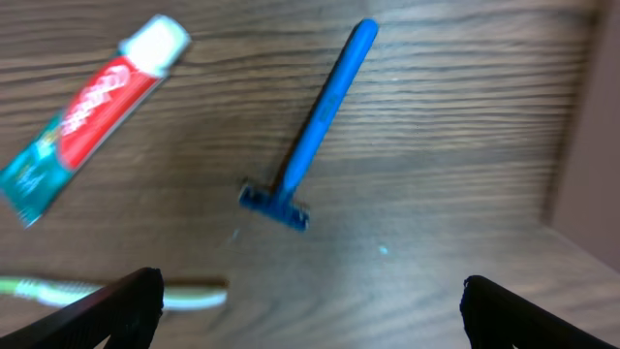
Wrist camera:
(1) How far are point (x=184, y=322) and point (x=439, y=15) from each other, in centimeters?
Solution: around 24.2 cm
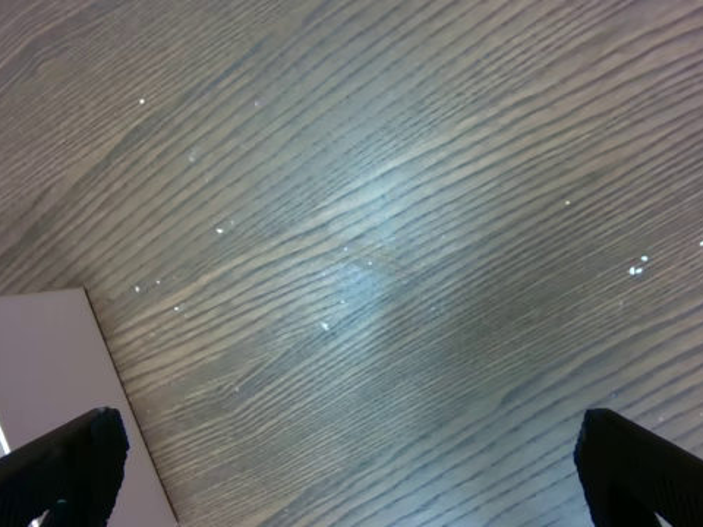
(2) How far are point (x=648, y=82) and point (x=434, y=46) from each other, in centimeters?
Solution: around 13.2 cm
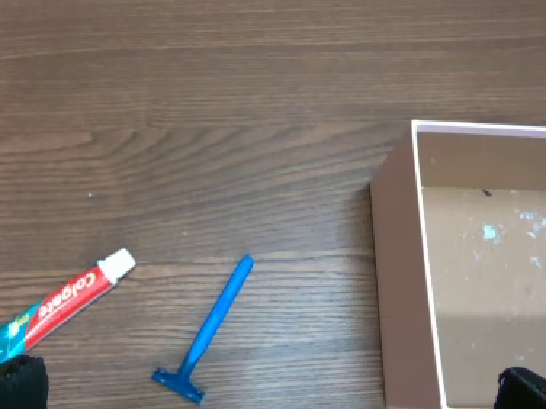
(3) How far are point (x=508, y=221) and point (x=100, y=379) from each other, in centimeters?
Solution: around 36.1 cm
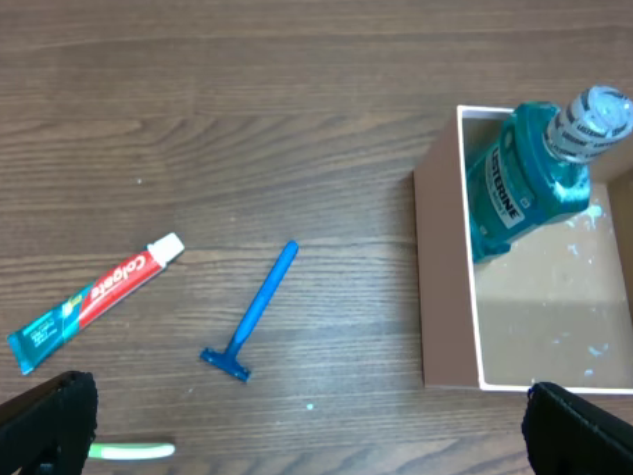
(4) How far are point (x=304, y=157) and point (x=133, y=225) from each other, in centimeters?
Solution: around 15.7 cm
